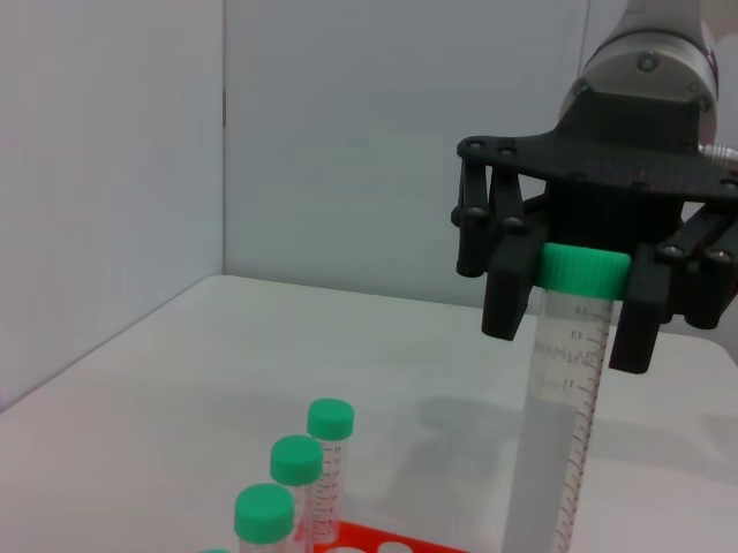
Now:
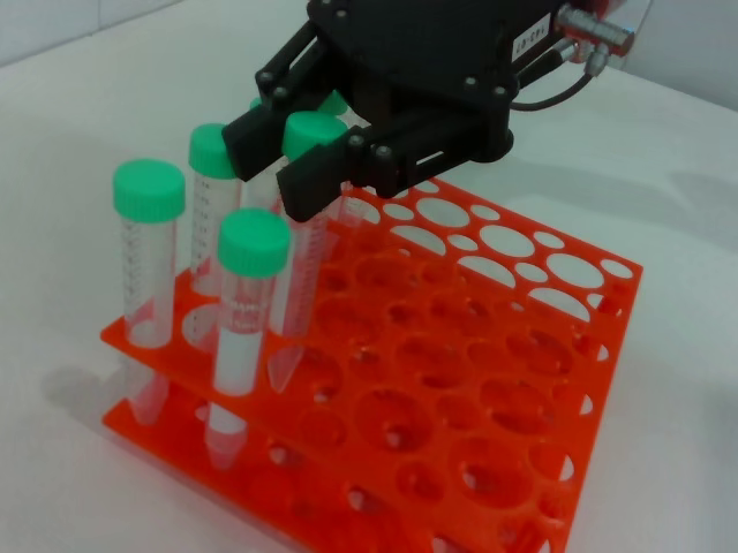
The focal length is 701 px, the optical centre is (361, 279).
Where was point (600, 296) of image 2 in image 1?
out of view
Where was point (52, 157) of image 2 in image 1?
out of view
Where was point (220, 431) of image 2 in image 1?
out of view
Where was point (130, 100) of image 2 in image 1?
[37, 499]
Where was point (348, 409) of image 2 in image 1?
out of view
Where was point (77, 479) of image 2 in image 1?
out of view
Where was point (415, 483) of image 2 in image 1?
out of view
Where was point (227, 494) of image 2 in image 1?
out of view
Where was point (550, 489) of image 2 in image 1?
out of view
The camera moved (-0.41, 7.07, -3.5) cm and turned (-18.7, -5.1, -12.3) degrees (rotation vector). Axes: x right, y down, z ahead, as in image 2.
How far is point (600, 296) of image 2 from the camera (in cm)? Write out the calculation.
Same point in image 1: out of view, so can't triangulate
Estimated depth ≈ 34.7 cm
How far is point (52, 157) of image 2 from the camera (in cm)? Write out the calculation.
Same point in image 1: out of view, so can't triangulate
Estimated depth ≈ 41.1 cm
